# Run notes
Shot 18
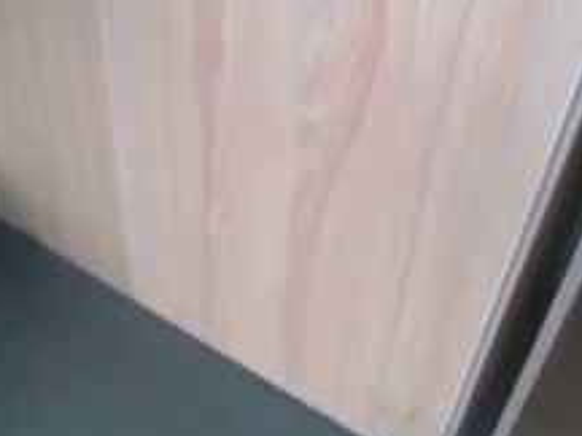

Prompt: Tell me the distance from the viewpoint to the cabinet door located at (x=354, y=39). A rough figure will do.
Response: 27 in.

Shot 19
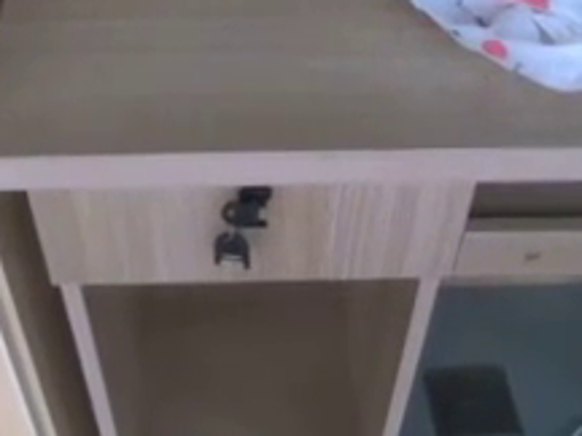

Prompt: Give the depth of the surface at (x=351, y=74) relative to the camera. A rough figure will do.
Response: 22 in.

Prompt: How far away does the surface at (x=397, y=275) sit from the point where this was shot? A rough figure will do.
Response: 25 in.

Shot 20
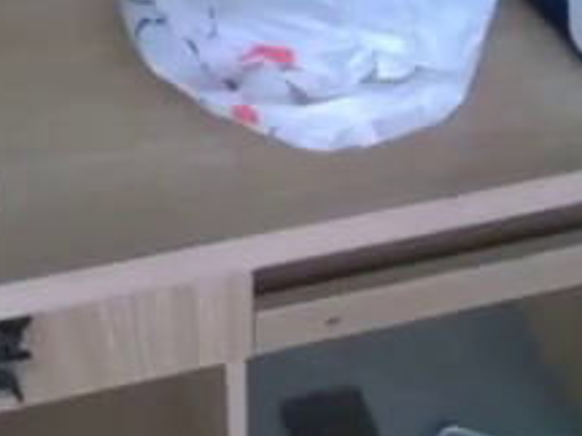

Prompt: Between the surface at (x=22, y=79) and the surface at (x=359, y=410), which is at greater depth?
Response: The surface at (x=359, y=410).

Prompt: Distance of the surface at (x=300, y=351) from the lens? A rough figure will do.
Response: 46 in.

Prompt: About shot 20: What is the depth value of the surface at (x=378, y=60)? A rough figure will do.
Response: 19 in.

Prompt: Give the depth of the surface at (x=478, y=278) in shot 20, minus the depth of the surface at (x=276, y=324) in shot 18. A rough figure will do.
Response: -16 in.

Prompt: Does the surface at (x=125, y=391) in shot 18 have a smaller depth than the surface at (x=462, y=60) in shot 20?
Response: No.

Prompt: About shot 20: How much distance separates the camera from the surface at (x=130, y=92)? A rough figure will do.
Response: 21 in.

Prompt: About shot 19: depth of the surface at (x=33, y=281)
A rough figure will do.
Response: 26 in.

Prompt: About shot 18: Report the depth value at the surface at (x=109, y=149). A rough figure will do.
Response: 38 in.

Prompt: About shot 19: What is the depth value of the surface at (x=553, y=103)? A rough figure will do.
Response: 22 in.

